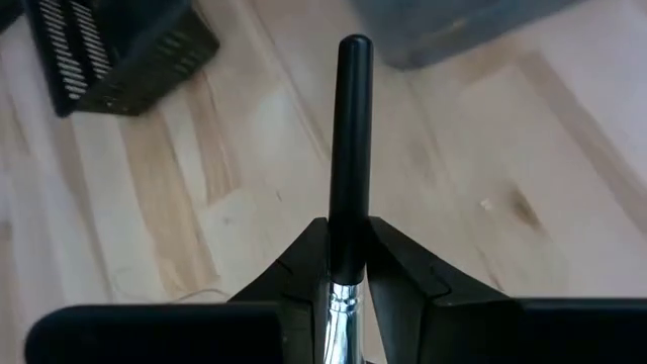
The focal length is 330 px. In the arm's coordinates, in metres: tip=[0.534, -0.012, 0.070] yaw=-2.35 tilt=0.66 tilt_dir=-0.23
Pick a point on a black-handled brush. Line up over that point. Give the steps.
Black-handled brush: at (351, 120)
Going straight down, the gripper lands at: (354, 238)
Gap right in the image ≈ 0.005 m
Gap up in the image ≈ 0.033 m
Image right, in the arm's axes = (cos(yaw), sin(yaw)) = (cos(-2.35), sin(-2.35)) = (-0.703, -0.711)
Image up, in the arm's axes = (-sin(yaw), cos(yaw)) = (0.711, -0.703)
Move = gap right * image right + gap up * image up = 0.005 * (-0.703, -0.711) + 0.033 * (0.711, -0.703) = (0.020, -0.027) m
New position = tip + move = (0.534, -0.012) + (0.020, -0.027) = (0.554, -0.039) m
Length of the move = sqrt(0.020^2 + (-0.027)^2) = 0.034 m
Lined up before the move (within 0.02 m)? 0.034 >= 0.02, so no
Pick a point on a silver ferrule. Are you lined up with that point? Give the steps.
Silver ferrule: at (344, 297)
Going straight down, the gripper lands at: (354, 238)
Gap right in the image ≈ -0.002 m
Gap up in the image ≈ -0.019 m
Image right, in the arm's axes = (cos(yaw), sin(yaw)) = (cos(-2.35), sin(-2.35)) = (-0.703, -0.711)
Image up, in the arm's axes = (-sin(yaw), cos(yaw)) = (0.711, -0.703)
Move = gap right * image right + gap up * image up = -0.002 * (-0.703, -0.711) + (-0.019) * (0.711, -0.703) = (-0.012, 0.015) m
New position = tip + move = (0.534, -0.012) + (-0.012, 0.015) = (0.522, 0.003) m
Length of the move = sqrt((-0.012)^2 + 0.015^2) = 0.019 m
Lined up (within 0.02 m)? 0.019 < 0.02, so yes
